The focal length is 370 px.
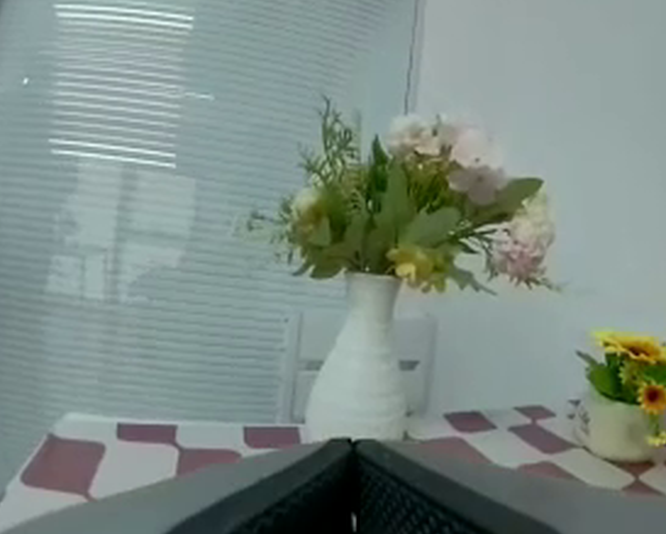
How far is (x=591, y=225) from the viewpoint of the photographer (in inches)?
24.59

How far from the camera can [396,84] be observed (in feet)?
2.844

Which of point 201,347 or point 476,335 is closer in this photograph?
point 201,347

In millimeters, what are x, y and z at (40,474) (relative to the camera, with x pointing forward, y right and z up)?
(250, -256, -179)

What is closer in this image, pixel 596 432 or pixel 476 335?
pixel 596 432

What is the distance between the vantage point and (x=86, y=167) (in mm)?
716

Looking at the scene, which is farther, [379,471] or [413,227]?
[413,227]

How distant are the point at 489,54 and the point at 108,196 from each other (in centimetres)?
103.1

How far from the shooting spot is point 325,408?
0.337 m

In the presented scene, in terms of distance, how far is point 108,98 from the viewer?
2.344ft

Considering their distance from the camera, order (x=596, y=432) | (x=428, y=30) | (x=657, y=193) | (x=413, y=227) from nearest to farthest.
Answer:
(x=413, y=227)
(x=596, y=432)
(x=657, y=193)
(x=428, y=30)

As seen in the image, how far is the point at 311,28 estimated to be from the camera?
808mm

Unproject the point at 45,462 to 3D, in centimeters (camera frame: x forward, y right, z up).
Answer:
(26.7, -26.4, -17.7)

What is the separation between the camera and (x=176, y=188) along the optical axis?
769mm

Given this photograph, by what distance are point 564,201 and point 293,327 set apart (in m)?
0.635

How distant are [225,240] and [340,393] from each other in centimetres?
55.6

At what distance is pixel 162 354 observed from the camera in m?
0.782

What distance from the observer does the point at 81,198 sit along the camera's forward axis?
0.718 meters

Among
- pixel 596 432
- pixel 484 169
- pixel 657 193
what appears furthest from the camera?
pixel 657 193

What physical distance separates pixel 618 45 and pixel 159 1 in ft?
3.332

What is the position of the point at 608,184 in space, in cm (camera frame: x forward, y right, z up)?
(59.2, 52.6, 16.0)

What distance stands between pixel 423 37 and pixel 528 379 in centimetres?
87.3

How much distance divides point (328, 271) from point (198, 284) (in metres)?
0.516
